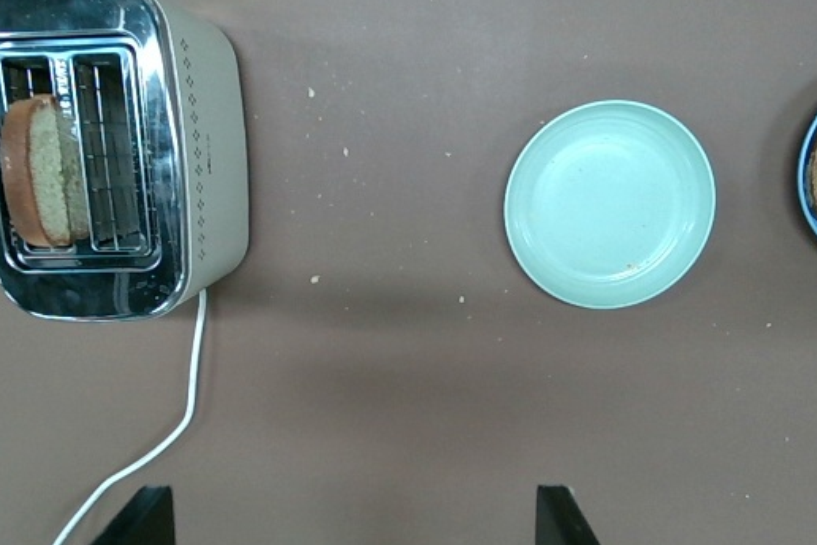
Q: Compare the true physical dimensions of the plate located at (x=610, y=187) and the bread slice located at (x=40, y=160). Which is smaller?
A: bread slice
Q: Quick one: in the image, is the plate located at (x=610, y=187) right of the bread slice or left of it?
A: right
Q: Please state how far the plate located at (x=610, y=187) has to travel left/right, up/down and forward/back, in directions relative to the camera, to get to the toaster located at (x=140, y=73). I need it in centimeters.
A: 38.5 left, 5.7 up, 17.1 back
